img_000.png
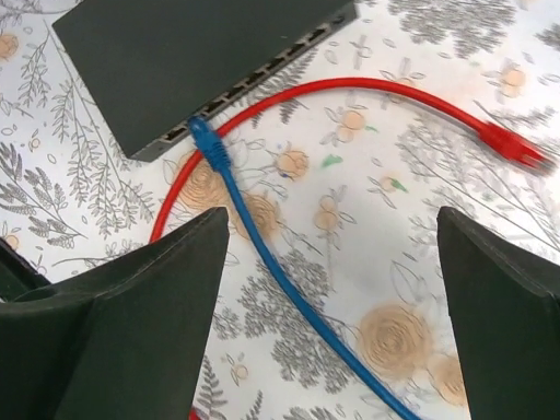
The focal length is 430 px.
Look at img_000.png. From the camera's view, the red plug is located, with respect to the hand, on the right.
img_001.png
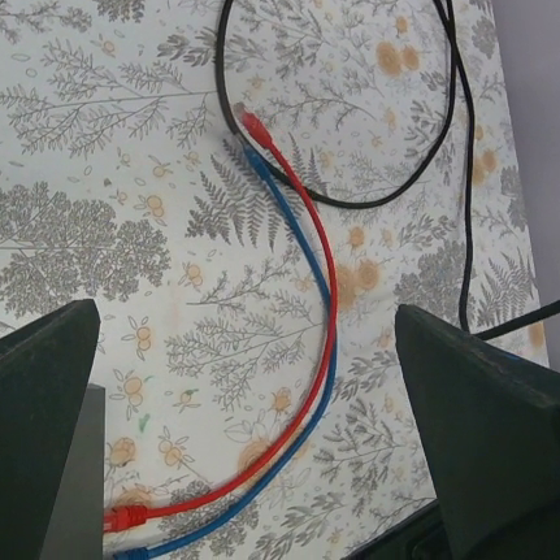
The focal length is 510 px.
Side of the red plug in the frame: left.
